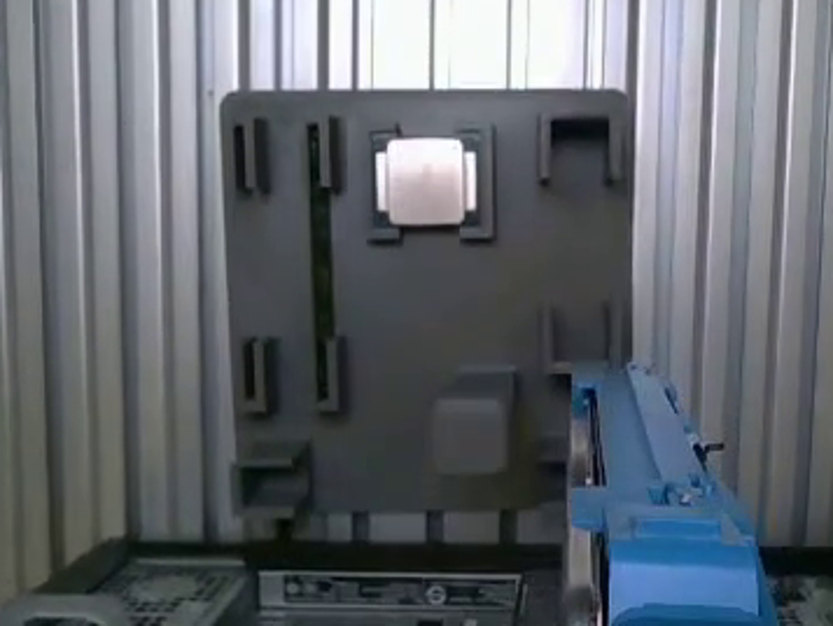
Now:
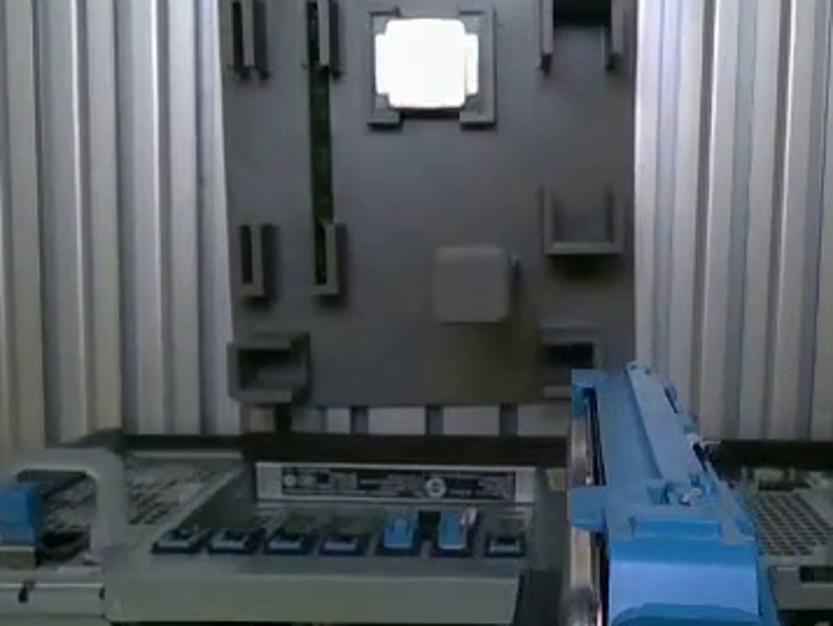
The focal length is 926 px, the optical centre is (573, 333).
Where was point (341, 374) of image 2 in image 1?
[344, 484]
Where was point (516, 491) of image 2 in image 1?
[516, 599]
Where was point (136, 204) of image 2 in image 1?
[139, 317]
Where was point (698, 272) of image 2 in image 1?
[696, 379]
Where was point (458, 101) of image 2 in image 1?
[458, 218]
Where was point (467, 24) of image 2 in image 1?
[467, 142]
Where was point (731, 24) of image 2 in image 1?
[728, 137]
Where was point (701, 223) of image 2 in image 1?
[698, 331]
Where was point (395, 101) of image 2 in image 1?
[395, 218]
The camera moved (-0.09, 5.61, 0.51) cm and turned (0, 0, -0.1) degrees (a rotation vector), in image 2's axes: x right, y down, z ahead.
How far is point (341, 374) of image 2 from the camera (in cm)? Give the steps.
Same point in image 1: (344, 484)
Lens distortion: small
Corrected for the turn = (344, 484) rotated by (0, 0, 0.1) degrees = (344, 484)
Shift in y = 484 - 374 = 110 px
Pixels from centre = 484 - 333 = 151 px
Depth = (focal length * move down - pixels from centre * move ahead) / shift = (926 * 5.61 - 151 * 0.51) / 110 = (5194.86 - 77.01) / 110 = 5117.85 / 110 = 46.5 cm
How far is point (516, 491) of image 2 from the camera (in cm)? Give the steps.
Same point in image 1: (516, 599)
Lens distortion: small
Corrected for the turn = (516, 599) rotated by (0, 0, 0.1) degrees = (516, 599)
Shift in y = 599 - 491 = 108 px
Pixels from centre = 599 - 333 = 266 px
Depth = (focal length * move down - pixels from centre * move ahead) / shift = (926 * 5.61 - 266 * 0.51) / 108 = (5194.86 - 135.66) / 108 = 5059.2 / 108 = 46.8 cm
